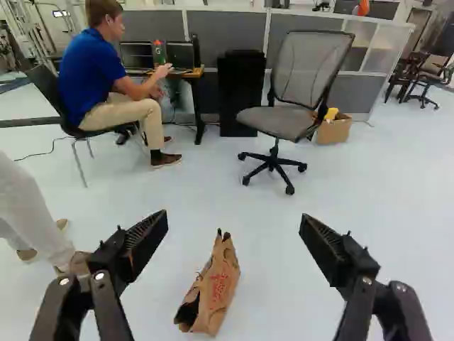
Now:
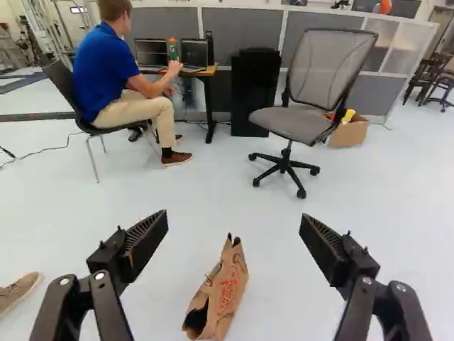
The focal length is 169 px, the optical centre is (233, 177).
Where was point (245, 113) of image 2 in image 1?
[233, 113]
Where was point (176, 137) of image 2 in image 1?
[165, 139]
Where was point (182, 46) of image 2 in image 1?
[168, 48]
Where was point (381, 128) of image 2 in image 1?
[364, 125]
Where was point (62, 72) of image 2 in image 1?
[46, 76]
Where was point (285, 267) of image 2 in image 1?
[276, 261]
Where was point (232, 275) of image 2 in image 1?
[223, 270]
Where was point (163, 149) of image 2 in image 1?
[152, 151]
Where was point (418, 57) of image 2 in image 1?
[397, 57]
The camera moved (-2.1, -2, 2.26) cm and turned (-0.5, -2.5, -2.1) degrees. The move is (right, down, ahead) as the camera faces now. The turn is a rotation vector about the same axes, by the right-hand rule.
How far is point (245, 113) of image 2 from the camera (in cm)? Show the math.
In image 1: (233, 113)
Lens distortion: small
With the camera's turn undone = (233, 113) rotated by (0.5, 2.5, 2.1) degrees = (243, 111)
Shift in x = 243 - 245 = -2 px, too small to triangulate
Estimated depth ~ 190.6 cm
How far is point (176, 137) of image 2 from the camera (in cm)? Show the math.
In image 1: (165, 139)
Lens distortion: small
With the camera's turn undone = (165, 139) rotated by (0.5, 2.5, 2.1) degrees = (175, 136)
Shift in x = 175 - 176 = -1 px, too small to triangulate
Estimated depth ~ 196.8 cm
